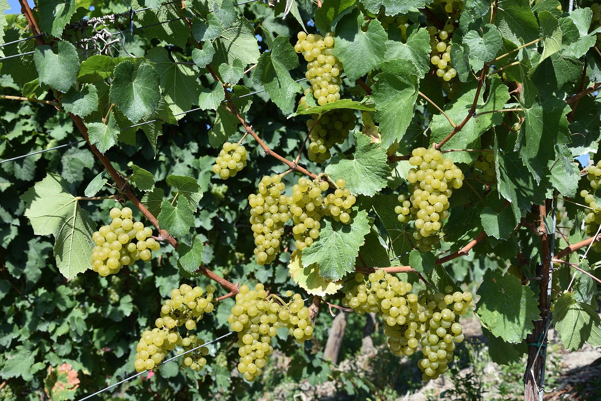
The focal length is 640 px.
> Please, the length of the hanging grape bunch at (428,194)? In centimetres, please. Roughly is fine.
14 cm
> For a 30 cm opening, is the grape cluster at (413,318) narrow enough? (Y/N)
Y
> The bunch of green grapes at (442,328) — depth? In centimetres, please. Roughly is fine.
95 cm
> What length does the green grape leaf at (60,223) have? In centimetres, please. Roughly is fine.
15 cm
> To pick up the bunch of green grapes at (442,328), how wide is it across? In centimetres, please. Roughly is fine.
7 cm
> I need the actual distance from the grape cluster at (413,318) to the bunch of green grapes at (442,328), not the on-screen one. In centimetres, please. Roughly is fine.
5 cm
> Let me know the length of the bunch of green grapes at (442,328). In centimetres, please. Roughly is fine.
14 cm
